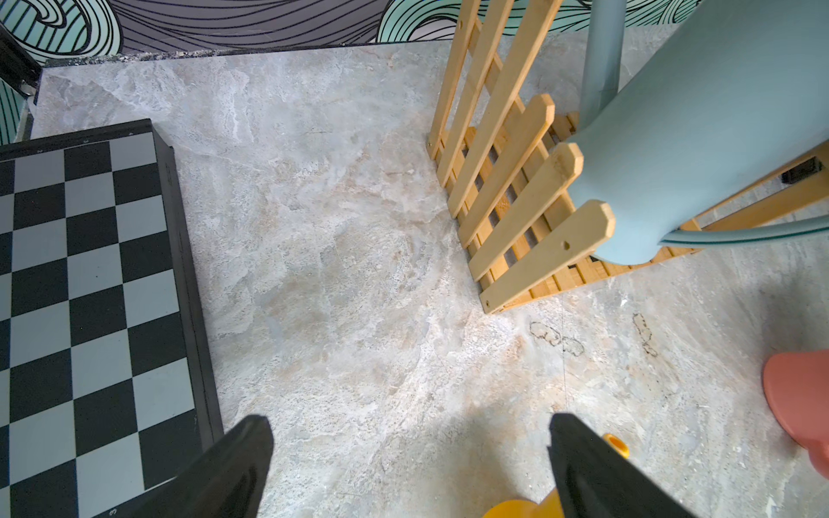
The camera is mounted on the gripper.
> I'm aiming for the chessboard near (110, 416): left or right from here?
Easy: left.
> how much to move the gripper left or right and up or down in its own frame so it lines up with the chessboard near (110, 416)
The gripper should go 206 mm left and 90 mm down.
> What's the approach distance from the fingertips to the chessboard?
It's 72 mm.
